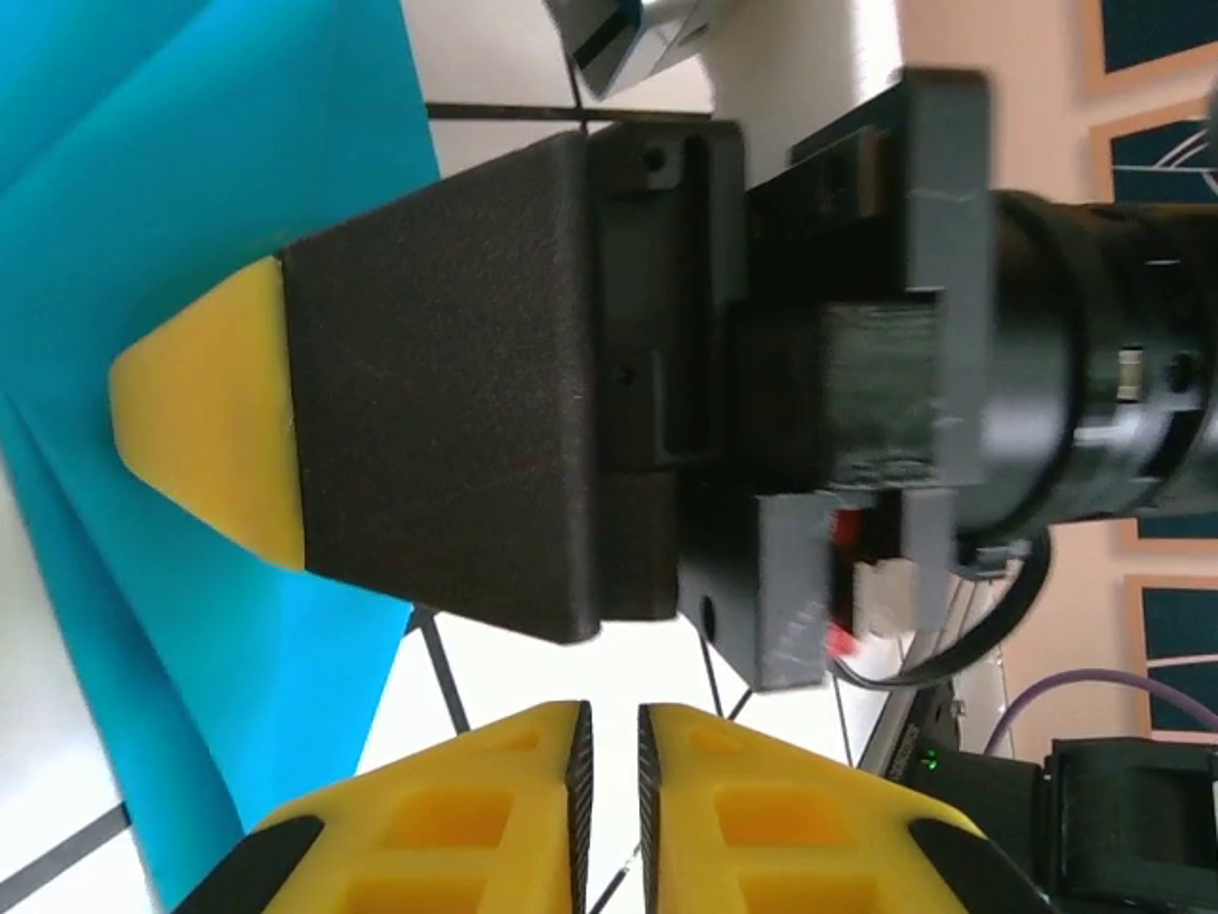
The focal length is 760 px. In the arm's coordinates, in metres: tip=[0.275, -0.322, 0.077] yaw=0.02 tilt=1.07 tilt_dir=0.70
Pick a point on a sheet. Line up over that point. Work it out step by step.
Sheet: pixel (191, 153)
Going straight down, the gripper lands at: (297, 680)
Error right in the picture: about -0.026 m
Error up in the picture: about 0.088 m
Picture right, in the arm's axes = (cos(yaw), sin(yaw)) = (cos(0.02), sin(0.02)) = (1.000, 0.020)
Picture up, in the arm's axes = (-sin(yaw), cos(yaw)) = (-0.020, 1.000)
Move = error right * picture right + error up * picture up = -0.026 * (1.000, 0.020) + 0.088 * (-0.020, 1.000) = (-0.028, 0.087) m
Target = tip + move = (0.275, -0.322) + (-0.028, 0.087) = (0.247, -0.235) m
Distance to move = sqrt((-0.028)^2 + 0.087^2) = 0.091 m
Lined up to begin with (within 0.02 m)? 0.091 >= 0.02, so no
